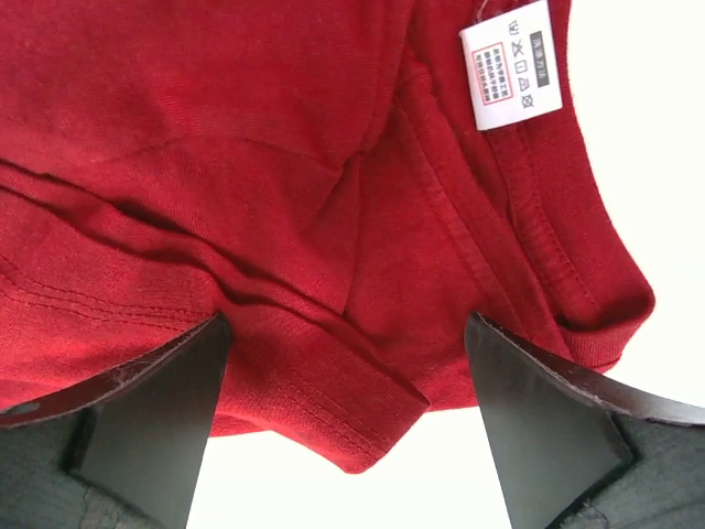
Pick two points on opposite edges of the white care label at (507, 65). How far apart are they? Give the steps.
Physical span ≈ 2.1 cm
Edges: (468, 72), (554, 57)
Span in pixels = √((554 − 468)² + (72 − 57)²) = 87 px
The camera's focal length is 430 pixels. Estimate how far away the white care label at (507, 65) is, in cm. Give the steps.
Distance from the camera = focal length × physical span / span in pixels = 430 × 2.1 / 87 = 10.4 cm
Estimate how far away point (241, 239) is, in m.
0.127
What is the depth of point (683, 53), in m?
0.112
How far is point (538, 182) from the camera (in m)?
0.124
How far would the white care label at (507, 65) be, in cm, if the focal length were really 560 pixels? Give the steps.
Distance from the camera = focal length × physical span / span in pixels = 560 × 2.1 / 87 = 13.5 cm
